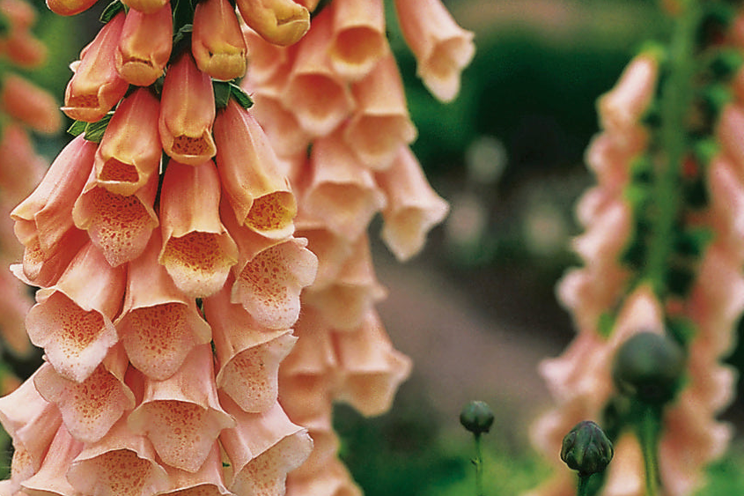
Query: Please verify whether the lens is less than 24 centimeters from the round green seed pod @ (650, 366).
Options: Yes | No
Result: No
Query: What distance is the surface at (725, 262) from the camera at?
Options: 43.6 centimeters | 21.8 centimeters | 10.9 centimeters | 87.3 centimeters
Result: 87.3 centimeters
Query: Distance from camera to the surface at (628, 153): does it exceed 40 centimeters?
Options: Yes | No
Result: Yes
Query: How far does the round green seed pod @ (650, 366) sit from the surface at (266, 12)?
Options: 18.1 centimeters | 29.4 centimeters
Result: 18.1 centimeters
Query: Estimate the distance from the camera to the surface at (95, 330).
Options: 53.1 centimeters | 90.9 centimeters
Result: 53.1 centimeters
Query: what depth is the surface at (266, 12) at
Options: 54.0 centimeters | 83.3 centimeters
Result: 54.0 centimeters
